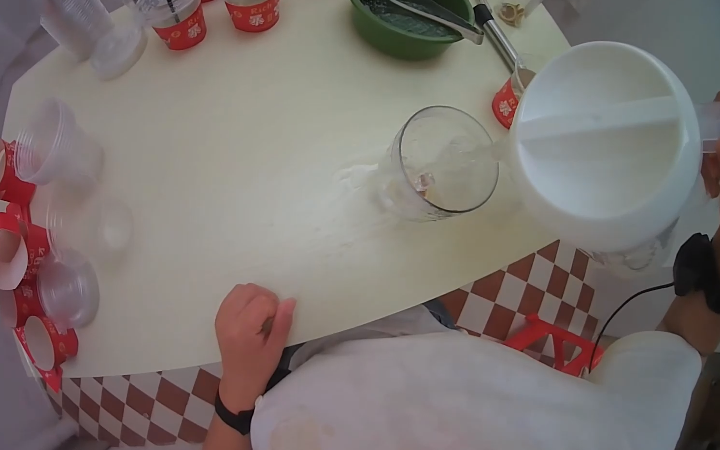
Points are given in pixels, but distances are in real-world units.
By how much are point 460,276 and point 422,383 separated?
0.510ft

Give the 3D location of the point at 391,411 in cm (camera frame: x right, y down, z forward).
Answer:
(2.6, 14.4, 19.6)

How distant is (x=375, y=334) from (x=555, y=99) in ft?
1.072

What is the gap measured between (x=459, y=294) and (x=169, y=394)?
1201mm

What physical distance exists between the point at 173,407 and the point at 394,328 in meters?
1.052

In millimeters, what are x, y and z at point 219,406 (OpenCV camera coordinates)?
(-152, 202, 256)

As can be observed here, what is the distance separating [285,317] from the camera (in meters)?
0.258

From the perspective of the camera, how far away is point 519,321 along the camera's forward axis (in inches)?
45.83

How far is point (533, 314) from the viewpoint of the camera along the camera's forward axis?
1.182 m

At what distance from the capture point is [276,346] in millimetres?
254

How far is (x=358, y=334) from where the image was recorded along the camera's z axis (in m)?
0.370

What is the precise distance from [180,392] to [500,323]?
129.7cm

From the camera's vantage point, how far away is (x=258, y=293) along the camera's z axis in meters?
0.254

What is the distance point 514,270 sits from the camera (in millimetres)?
1186

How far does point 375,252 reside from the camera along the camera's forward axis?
1.061 ft

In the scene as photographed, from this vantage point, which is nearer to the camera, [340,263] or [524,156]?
[524,156]

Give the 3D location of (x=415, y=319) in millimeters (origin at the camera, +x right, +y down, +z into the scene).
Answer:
(77, 130, 392)

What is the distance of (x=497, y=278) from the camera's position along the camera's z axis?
1159 mm

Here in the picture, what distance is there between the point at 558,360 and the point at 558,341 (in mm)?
117
